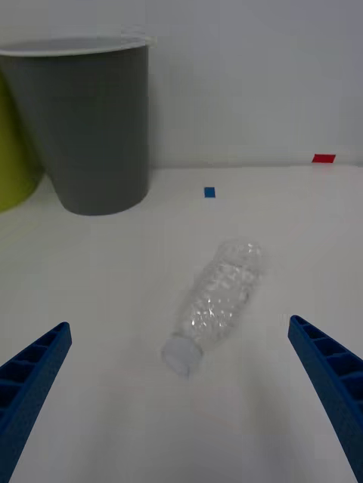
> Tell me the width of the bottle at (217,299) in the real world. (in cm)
Approximately 6.4 centimetres
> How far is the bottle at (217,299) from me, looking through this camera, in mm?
Approximately 342 millimetres
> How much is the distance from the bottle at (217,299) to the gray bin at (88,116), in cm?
Approximately 27.8 centimetres
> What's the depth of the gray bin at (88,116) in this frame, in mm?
Approximately 375 millimetres
